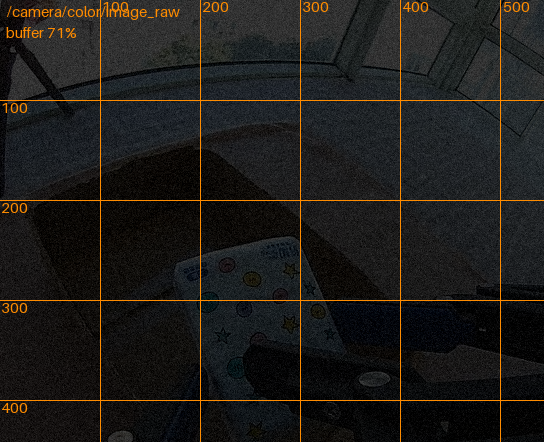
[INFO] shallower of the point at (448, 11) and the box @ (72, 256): box @ (72, 256)
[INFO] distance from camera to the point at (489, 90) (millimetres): 1225
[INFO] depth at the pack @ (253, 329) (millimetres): 112
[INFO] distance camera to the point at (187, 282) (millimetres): 114
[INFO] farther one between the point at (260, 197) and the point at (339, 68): point at (339, 68)
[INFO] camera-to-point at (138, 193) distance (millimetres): 290
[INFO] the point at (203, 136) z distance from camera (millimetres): 444
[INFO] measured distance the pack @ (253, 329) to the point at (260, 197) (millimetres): 182
